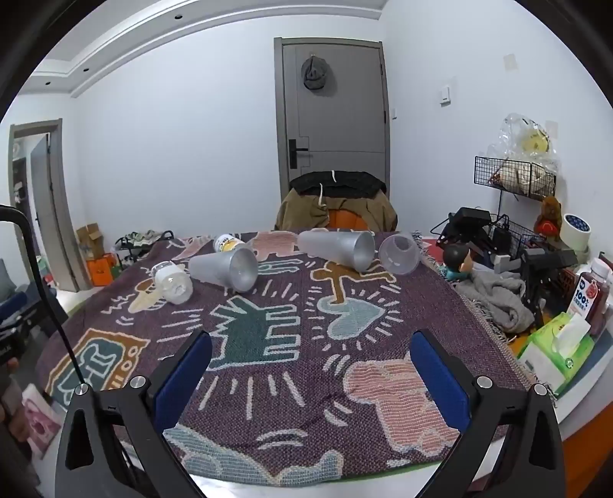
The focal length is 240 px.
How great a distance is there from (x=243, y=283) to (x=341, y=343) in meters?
0.228

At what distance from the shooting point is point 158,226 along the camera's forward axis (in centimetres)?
185.8

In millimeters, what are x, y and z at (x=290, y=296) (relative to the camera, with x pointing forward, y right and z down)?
(432, -35, 60)

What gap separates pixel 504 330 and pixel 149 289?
0.716 meters

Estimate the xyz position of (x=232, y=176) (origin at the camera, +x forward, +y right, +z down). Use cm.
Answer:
(173.8, -62.5, -70.6)

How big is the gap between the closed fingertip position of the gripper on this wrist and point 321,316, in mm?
250

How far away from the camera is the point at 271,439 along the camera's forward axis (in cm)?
18.7

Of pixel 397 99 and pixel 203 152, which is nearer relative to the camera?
pixel 397 99

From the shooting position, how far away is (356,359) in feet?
0.888

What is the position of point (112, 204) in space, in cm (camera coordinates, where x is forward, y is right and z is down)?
(170.8, -199.1, -60.0)

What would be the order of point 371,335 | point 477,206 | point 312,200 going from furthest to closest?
point 312,200, point 477,206, point 371,335

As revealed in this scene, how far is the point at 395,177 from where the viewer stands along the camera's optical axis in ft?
5.499

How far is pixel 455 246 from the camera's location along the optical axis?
0.413 m

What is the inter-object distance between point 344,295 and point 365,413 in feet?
0.784

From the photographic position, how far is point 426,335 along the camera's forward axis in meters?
0.094

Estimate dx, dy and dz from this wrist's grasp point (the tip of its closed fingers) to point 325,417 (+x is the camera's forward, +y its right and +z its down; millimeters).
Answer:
(82, 15, 126)

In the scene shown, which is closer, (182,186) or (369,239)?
(369,239)

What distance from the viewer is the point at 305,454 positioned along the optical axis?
0.563 feet

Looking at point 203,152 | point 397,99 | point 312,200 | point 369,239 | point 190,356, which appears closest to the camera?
point 190,356

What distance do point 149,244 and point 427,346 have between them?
7.089 feet

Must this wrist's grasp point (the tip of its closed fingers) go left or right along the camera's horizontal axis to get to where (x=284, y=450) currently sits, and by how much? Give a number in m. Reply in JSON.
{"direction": "left", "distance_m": 0.026}

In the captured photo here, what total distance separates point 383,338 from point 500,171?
0.605 metres

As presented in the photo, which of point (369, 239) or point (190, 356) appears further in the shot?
point (369, 239)

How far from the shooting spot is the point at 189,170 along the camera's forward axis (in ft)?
5.515

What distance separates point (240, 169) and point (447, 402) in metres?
1.936

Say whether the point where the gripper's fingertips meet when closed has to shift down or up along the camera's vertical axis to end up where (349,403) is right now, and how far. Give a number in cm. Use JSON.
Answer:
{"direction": "down", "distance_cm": 11.7}

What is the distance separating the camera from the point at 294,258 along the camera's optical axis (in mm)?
580
